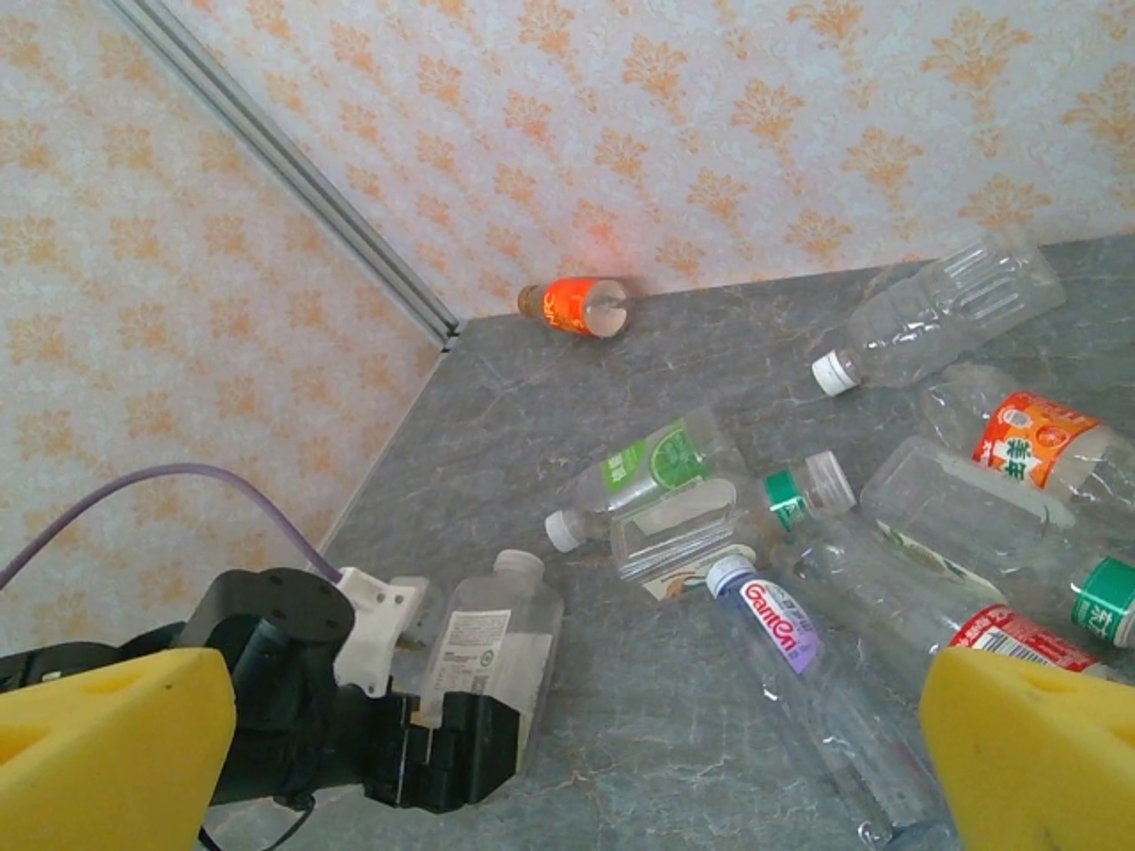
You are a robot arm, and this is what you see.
* **the orange bottle at column 579, row 305 grip opening:** 2.3 in
* **measured depth of the white cap at column 834, row 373:** 20.0 in
* **camera-to-white printed label at column 488, row 646 distance:** 19.2 in
